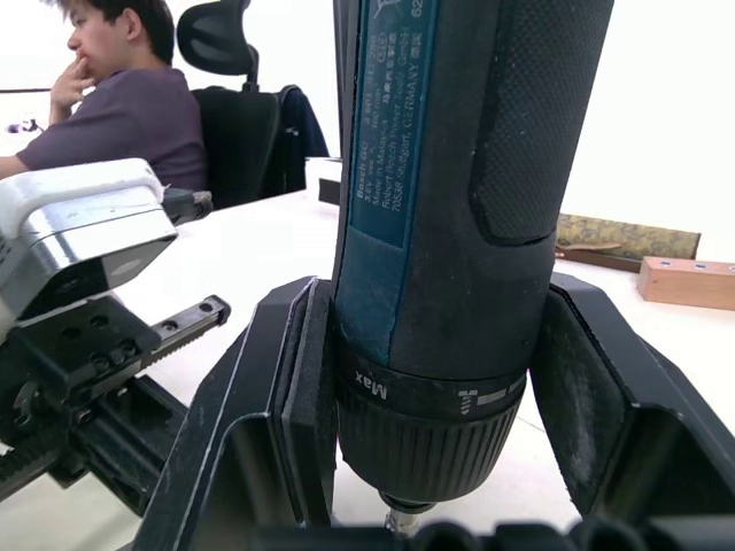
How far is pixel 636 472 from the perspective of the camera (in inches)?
2.37

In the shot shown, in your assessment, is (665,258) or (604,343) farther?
(665,258)

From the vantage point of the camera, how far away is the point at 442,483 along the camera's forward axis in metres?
0.083

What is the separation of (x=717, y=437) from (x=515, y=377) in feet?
0.091

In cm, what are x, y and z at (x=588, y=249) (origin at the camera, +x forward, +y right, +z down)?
(51.6, 24.8, -2.6)

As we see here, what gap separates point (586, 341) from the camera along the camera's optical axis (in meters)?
0.067

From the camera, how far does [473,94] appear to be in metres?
0.057

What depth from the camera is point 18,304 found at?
118 millimetres

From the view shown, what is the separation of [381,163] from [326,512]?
5.1 cm

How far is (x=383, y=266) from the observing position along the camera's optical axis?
6.7 cm

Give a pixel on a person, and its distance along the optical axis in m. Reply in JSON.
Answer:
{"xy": [108, 92], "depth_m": 0.897}

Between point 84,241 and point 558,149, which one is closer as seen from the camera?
point 558,149

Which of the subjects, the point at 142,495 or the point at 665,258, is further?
the point at 665,258

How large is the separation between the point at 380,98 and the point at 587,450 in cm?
5.8

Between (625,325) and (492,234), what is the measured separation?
0.088 feet

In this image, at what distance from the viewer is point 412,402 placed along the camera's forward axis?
0.239 feet

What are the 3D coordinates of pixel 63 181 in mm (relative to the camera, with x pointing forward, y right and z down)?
(108, -74, -22)

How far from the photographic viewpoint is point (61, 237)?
0.342 ft
